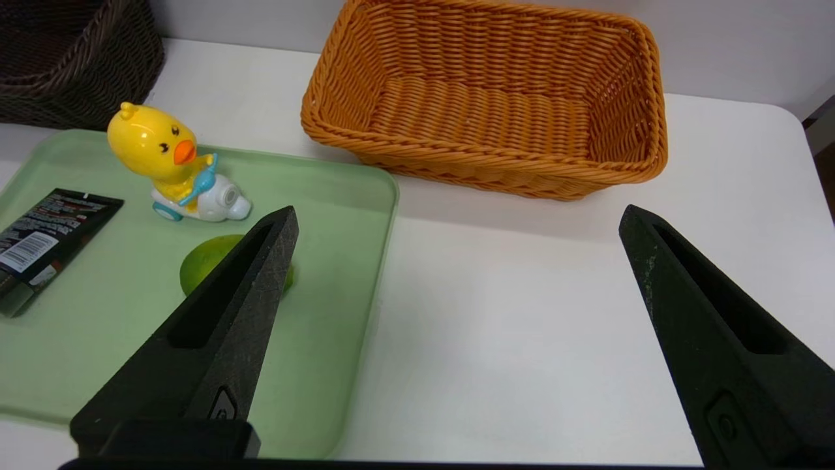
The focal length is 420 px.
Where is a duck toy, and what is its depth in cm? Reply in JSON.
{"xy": [152, 142], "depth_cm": 30.9}
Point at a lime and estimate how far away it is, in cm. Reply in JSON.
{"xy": [207, 255], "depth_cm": 31.4}
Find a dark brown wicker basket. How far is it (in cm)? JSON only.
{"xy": [82, 54], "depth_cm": 36.6}
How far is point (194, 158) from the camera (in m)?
0.34
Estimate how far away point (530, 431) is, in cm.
31.2
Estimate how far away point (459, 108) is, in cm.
45.3
